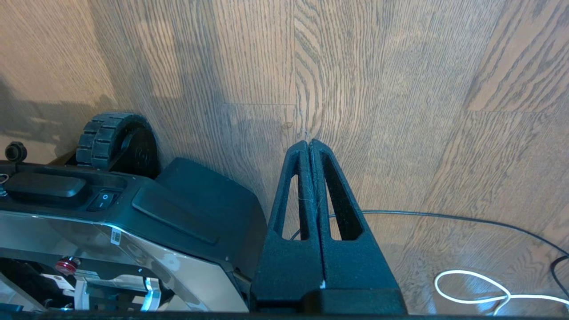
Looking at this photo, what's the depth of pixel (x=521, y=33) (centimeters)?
35.1 centimeters.
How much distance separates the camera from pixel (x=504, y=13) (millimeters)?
339 millimeters.
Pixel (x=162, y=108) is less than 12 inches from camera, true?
No.
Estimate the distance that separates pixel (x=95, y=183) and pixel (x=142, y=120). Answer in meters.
0.175 meters.
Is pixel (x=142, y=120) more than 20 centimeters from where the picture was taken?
Yes.
